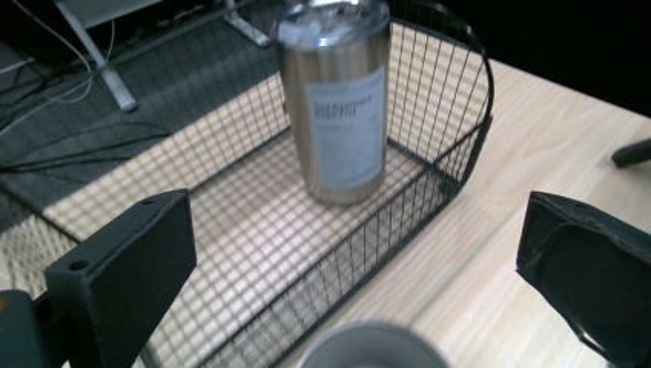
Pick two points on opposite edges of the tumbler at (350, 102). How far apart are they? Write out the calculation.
Physical size ≈ 7.7 cm
Endpoints: (287, 102), (386, 102)
Apparent size = 386 − 287 = 99 px
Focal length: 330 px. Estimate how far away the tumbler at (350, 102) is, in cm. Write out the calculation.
Depth = focal length × physical size ÷ apparent size = 330 × 7.7 ÷ 99 = 25.7 cm
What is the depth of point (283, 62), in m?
0.23
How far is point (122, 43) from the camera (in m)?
1.86
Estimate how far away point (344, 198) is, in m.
0.32
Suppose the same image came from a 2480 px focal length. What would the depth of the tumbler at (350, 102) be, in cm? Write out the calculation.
Depth = focal length × physical size ÷ apparent size = 2480 × 7.7 ÷ 99 = 192.9 cm
